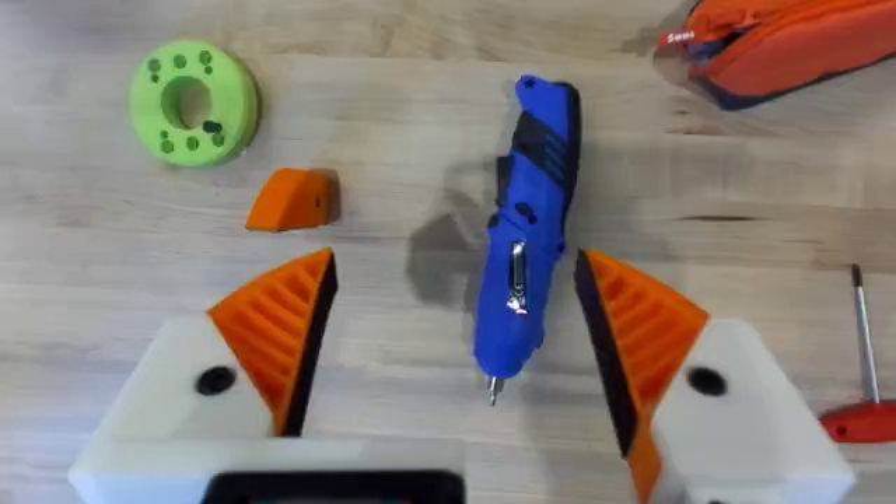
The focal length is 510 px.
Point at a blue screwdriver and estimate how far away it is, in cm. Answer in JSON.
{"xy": [525, 238], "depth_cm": 33.5}
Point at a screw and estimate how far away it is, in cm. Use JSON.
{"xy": [212, 129], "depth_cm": 35.6}
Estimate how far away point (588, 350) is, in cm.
38.1
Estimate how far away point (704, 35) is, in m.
0.301
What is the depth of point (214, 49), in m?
0.357
